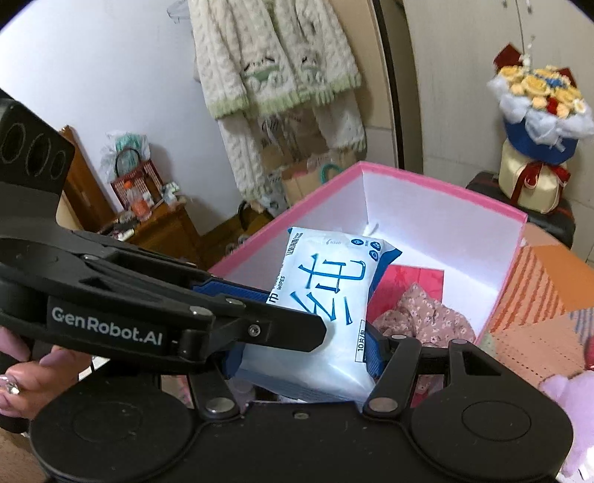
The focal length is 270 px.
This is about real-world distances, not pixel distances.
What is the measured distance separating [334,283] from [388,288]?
0.591ft

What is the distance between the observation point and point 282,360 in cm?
12.4

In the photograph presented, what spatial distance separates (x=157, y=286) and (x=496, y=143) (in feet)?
3.046

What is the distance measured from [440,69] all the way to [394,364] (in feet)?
2.943

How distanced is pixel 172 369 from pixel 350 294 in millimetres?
98

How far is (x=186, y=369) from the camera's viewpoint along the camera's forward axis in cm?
6.8

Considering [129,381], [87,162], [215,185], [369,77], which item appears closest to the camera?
[129,381]

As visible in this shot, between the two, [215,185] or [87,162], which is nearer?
[87,162]

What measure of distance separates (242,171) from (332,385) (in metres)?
0.934

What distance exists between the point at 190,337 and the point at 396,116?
2.449 ft

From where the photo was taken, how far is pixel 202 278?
6.47 inches

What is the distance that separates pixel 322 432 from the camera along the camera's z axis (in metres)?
0.049

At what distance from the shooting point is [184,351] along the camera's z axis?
6.7cm

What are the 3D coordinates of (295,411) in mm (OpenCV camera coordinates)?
(-1, 33, 56)

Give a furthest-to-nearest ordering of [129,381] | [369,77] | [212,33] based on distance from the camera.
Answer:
[369,77] > [212,33] > [129,381]

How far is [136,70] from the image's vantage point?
901 mm

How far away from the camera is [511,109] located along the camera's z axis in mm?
365

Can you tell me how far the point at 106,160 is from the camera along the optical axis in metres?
0.978

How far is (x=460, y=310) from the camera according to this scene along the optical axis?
26.3cm

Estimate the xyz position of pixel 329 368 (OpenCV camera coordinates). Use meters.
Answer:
(0.013, 0.048, 0.119)

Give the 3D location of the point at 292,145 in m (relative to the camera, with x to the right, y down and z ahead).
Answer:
(-0.045, -0.638, 1.408)

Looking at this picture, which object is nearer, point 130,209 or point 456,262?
point 456,262

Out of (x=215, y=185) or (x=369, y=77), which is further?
(x=215, y=185)
